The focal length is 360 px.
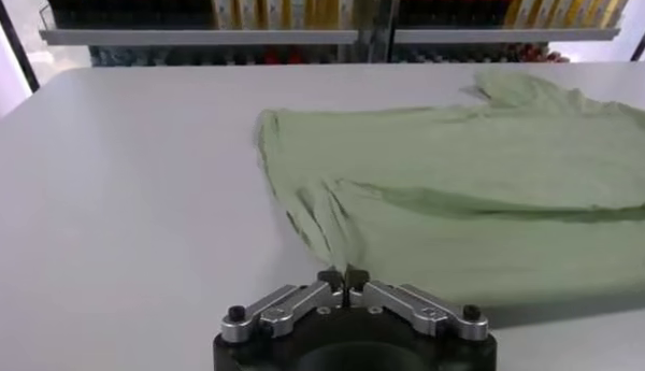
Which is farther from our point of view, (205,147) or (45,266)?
(205,147)

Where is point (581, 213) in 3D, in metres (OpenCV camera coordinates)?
(0.236, 0.025, 0.322)

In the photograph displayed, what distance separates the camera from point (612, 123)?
1.569ft

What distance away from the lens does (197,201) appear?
0.32 m

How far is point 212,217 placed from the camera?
30.4 centimetres

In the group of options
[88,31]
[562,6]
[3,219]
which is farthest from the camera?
[562,6]

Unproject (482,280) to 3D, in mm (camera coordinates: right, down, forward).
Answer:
(120, 71, 264)

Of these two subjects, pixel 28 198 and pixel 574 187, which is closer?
pixel 28 198

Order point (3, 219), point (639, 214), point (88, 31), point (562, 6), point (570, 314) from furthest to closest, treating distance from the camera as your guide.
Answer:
point (562, 6) > point (88, 31) > point (639, 214) > point (3, 219) > point (570, 314)

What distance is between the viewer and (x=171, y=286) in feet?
0.81

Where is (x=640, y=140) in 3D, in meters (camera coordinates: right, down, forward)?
(0.400, -0.057, 0.445)

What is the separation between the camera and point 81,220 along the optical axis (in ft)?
0.96

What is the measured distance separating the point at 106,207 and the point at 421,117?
1.197 ft

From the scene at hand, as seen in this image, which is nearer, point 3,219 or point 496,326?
point 496,326

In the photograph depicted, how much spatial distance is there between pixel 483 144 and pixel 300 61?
924 mm

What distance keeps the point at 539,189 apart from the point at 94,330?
38.4cm

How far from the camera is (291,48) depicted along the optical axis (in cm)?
125.1

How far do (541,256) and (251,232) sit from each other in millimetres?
232

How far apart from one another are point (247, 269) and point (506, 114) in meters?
0.41

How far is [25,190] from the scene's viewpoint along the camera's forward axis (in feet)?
1.05

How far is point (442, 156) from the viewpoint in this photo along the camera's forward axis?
0.39 metres

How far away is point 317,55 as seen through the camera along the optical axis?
1.30m

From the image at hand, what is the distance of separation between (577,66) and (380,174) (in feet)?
1.99
